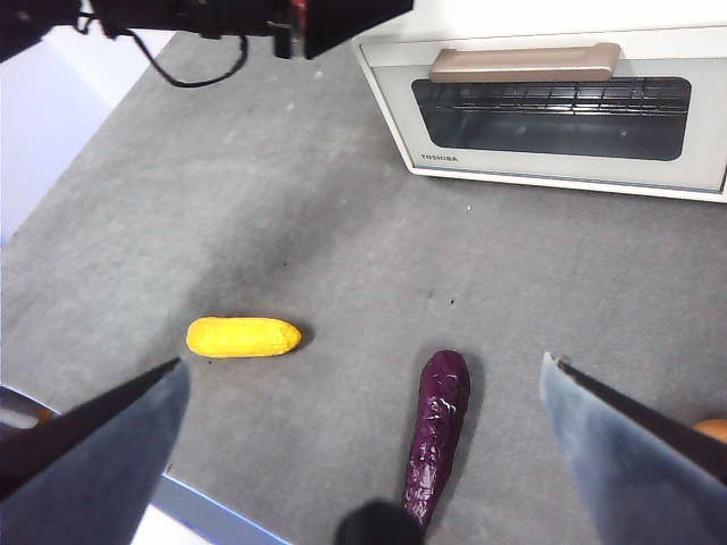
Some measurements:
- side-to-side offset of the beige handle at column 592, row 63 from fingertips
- 14.6 centimeters to the right to line up with the beige handle at column 592, row 63.
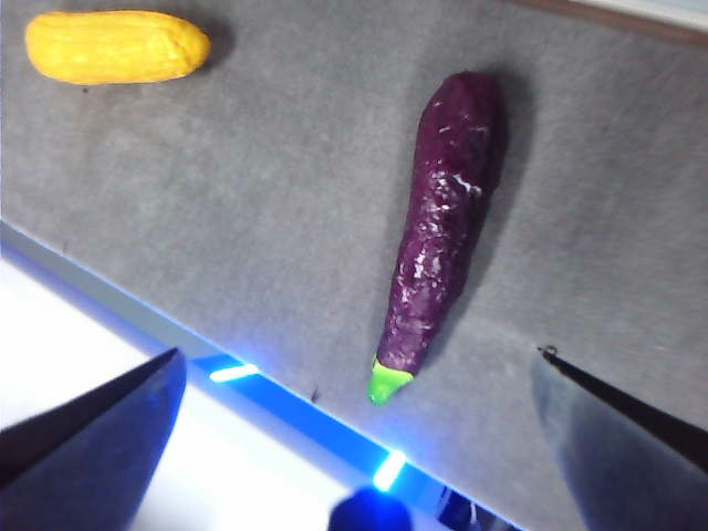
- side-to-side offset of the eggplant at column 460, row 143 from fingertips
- 4.3 centimeters to the right to line up with the eggplant at column 460, row 143.
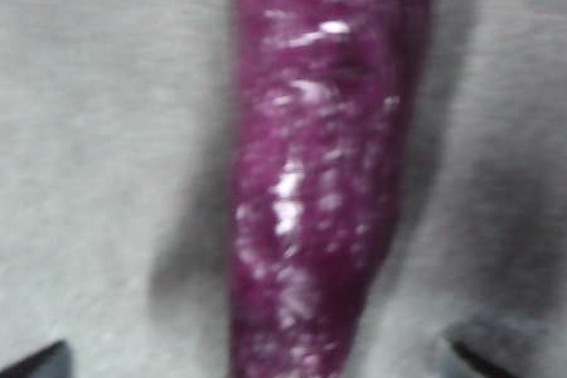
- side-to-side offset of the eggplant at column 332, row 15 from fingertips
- 1.1 centimeters to the right to line up with the eggplant at column 332, row 15.
